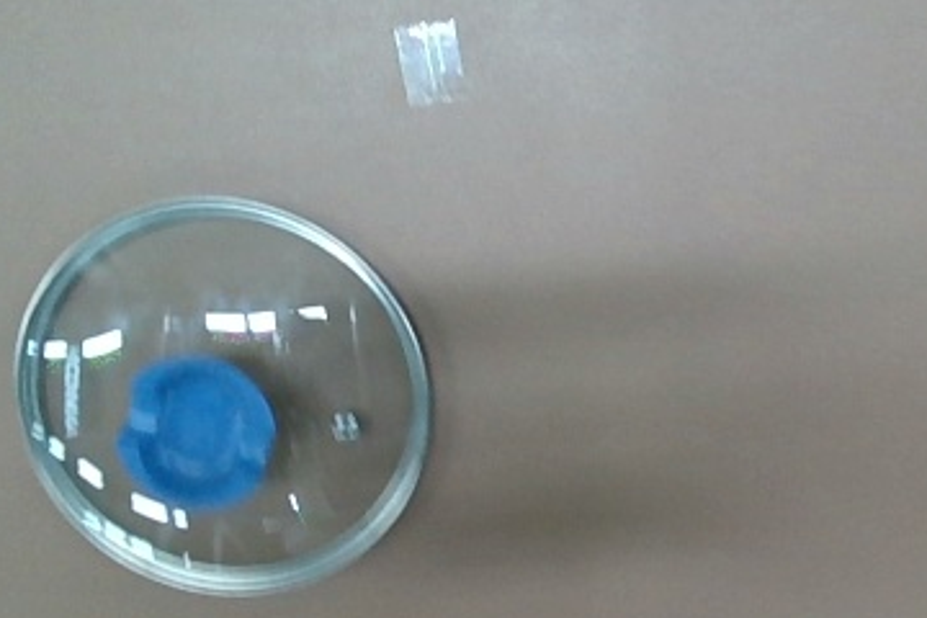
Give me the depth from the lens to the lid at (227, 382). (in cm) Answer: 39.0 centimetres
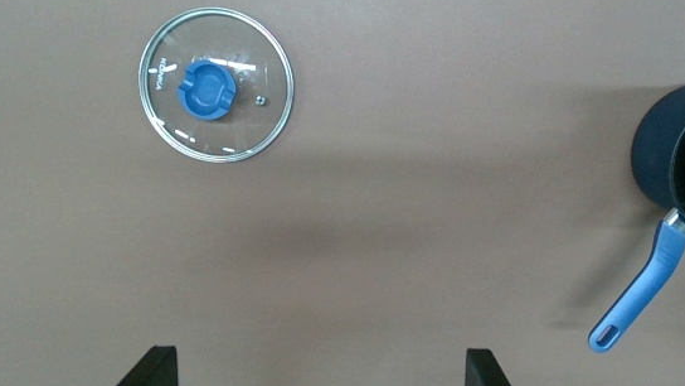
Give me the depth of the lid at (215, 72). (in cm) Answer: 50.7 centimetres
